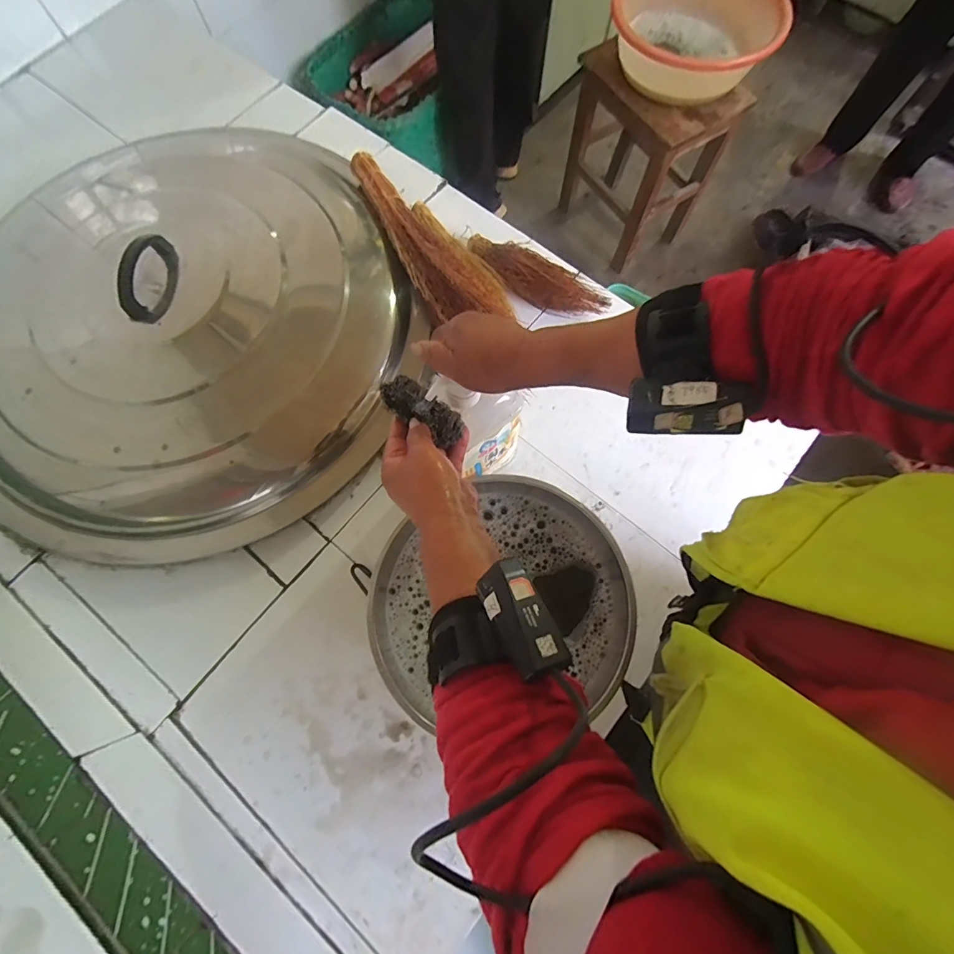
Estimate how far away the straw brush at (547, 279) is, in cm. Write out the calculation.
Edges: (468, 239), (603, 312)
True span across the view: about 24.3 cm
Apparent span = sqrt((603 - 468)^2 + (312 - 239)^2) = 153 px
Focal length: about 440 px
Depth = focal length * true span / apparent span = 440 * 24.3 / 153 = 69.9 cm
